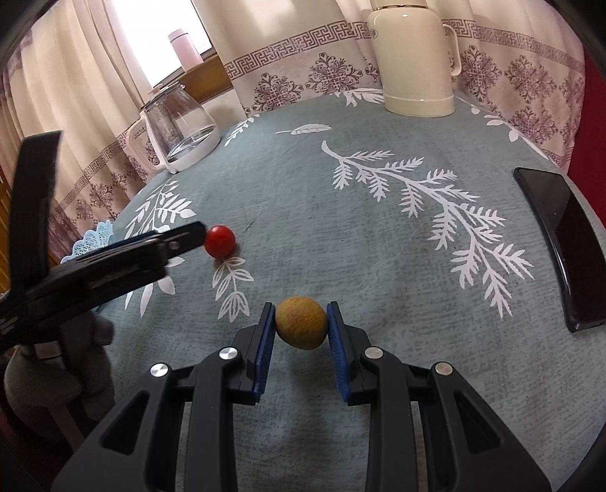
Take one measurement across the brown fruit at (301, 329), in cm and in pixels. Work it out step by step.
True size ≈ 2.6 cm
Endpoints: (301, 296), (301, 349)
Size in pixels = 349 − 296 = 53 px
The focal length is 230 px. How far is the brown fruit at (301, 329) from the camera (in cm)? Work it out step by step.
Depth = focal length × true size / size in pixels = 230 × 2.6 / 53 = 11.3 cm
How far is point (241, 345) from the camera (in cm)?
8.4
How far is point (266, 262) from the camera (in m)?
0.183
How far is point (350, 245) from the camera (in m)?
0.166
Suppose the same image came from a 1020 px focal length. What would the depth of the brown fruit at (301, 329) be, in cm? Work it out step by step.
Depth = focal length × true size / size in pixels = 1020 × 2.6 / 53 = 50.0 cm
